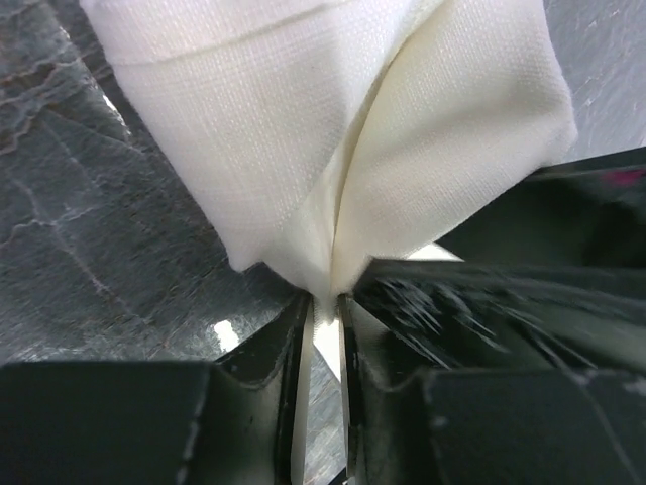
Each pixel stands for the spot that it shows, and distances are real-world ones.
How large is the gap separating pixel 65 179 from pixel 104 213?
0.037ft

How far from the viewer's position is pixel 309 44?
7.8cm

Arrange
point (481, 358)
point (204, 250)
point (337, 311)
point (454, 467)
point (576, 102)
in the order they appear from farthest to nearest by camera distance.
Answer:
point (576, 102)
point (337, 311)
point (204, 250)
point (481, 358)
point (454, 467)

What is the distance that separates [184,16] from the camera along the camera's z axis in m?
0.069

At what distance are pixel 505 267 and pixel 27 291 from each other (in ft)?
0.334

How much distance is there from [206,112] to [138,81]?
0.043 feet

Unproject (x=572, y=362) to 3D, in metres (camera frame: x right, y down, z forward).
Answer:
(0.049, 0.024, 0.079)

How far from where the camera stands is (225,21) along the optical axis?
7.1 cm

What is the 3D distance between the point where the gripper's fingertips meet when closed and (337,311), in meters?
0.011

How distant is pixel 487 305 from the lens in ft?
0.261

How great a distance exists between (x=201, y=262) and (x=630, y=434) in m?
0.103

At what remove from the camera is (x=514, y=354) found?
0.084m

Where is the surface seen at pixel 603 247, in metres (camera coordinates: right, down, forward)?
(0.074, 0.001, 0.106)

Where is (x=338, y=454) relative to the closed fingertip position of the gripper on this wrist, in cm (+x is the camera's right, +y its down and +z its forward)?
(0.8, 11.4, 10.0)

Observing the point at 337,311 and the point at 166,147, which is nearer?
the point at 166,147

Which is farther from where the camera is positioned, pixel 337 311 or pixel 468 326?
pixel 337 311

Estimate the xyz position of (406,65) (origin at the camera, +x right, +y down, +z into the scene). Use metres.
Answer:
(0.021, -0.048, 0.105)

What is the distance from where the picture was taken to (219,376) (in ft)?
0.129

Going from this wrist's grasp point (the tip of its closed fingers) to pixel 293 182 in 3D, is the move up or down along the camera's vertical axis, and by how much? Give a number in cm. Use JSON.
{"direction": "up", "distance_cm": 3.3}

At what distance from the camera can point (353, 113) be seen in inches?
3.63

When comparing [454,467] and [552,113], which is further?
[552,113]

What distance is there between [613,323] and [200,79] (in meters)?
0.088

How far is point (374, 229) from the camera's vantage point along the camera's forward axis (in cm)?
12.2

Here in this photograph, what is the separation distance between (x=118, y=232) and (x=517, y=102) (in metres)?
0.109

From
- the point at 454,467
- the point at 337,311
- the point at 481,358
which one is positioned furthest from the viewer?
the point at 337,311

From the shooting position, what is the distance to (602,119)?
0.318 metres

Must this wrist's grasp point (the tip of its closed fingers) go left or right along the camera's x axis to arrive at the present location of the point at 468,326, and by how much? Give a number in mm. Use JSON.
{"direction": "right", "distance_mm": 32}
